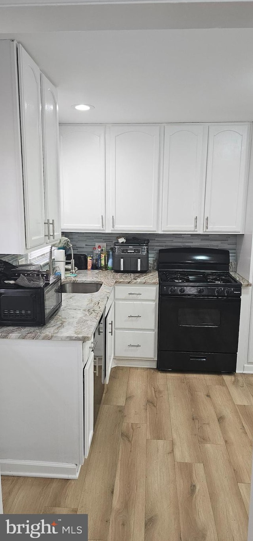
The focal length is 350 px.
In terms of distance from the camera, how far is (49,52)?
183 centimetres

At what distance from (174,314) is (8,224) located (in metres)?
1.93

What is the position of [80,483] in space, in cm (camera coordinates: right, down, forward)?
(-26, 123, 204)

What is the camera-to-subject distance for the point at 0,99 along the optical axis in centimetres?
175

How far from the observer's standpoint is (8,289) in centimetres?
198

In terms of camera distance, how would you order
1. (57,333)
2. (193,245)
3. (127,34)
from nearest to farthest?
1. (127,34)
2. (57,333)
3. (193,245)

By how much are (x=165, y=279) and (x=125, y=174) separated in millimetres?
1091

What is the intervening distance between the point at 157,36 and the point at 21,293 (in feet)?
4.77

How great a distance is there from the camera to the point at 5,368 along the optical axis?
2005 millimetres

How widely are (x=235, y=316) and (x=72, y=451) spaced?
1.93m

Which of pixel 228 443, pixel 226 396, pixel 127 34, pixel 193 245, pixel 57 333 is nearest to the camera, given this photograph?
pixel 127 34

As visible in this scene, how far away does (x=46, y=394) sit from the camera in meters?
2.02

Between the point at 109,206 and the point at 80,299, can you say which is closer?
the point at 80,299

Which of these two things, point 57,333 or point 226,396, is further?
point 226,396

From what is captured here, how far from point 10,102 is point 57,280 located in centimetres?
106

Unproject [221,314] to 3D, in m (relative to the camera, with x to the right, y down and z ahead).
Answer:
(0.89, 0.41, 3.31)

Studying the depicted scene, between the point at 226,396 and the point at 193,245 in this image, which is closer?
the point at 226,396

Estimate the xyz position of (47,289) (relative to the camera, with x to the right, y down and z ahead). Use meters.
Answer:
(-0.46, 0.11, 2.04)

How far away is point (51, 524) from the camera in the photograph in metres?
1.47

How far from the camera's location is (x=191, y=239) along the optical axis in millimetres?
3871

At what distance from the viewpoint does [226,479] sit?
209cm

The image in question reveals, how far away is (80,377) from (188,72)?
1.88 metres

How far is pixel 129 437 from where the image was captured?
246 cm
